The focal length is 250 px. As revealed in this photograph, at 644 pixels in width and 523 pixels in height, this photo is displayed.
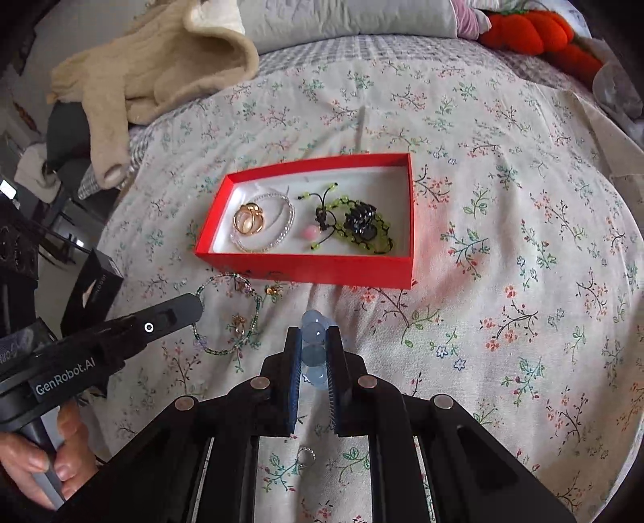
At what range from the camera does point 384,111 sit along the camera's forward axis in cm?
30.0

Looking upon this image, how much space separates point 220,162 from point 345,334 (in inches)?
12.34

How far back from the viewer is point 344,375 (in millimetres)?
83

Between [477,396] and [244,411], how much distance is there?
0.164 metres

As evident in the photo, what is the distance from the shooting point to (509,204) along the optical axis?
17.9cm

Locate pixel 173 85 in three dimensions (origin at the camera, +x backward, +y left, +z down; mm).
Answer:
(-536, 464, -612)

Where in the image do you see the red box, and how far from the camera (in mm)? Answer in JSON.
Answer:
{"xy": [306, 268], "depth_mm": 183}

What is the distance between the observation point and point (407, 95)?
0.955 ft

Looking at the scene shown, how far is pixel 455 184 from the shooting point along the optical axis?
0.205 meters

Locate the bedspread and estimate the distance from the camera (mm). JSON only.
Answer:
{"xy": [503, 262], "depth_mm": 163}

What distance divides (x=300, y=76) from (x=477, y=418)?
51.4 centimetres

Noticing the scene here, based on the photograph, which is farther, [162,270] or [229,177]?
[162,270]

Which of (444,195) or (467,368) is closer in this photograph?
(467,368)

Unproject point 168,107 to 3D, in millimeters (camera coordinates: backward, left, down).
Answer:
(-506, 425, -478)

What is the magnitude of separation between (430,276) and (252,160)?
0.899ft

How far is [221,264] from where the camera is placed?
0.703 ft

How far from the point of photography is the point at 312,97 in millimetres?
335

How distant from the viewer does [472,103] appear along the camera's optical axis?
253 mm

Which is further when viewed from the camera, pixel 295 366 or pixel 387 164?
pixel 387 164
